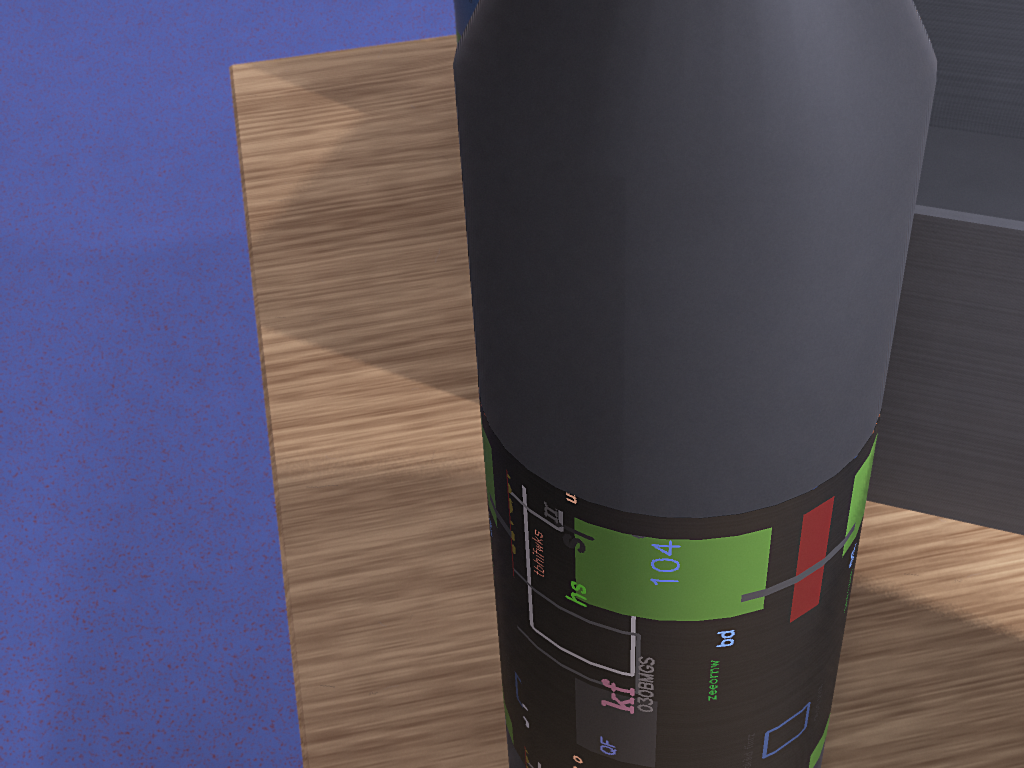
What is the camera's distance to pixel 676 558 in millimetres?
285

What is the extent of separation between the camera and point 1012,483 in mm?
464

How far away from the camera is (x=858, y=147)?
0.23 metres

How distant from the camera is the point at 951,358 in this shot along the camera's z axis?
442mm

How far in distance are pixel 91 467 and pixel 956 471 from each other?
1.29 metres

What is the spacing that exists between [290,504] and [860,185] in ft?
1.02

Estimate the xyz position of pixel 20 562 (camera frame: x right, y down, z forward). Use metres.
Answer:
(-0.521, 0.189, 1.492)

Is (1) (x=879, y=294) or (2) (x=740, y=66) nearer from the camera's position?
(2) (x=740, y=66)

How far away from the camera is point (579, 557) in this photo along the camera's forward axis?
0.965ft

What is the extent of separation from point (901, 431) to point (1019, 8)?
0.26 metres

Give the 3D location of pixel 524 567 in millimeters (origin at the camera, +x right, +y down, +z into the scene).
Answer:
(3, 41, 312)

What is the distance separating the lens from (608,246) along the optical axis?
0.24 m

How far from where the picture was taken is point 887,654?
0.44 meters

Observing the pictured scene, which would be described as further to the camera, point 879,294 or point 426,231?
point 426,231

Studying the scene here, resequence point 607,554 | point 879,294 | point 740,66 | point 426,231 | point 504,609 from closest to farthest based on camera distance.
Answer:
point 740,66 → point 879,294 → point 607,554 → point 504,609 → point 426,231

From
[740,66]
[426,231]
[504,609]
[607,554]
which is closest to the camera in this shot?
[740,66]

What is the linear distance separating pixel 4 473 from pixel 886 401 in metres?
1.34

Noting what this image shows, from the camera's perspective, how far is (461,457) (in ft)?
1.70

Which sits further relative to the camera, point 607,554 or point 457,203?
point 457,203

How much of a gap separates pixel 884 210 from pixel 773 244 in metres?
0.02

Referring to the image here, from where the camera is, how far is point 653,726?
1.057 feet

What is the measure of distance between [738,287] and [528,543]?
0.09 metres

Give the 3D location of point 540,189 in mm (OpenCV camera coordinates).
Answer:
(5, -33, 240)
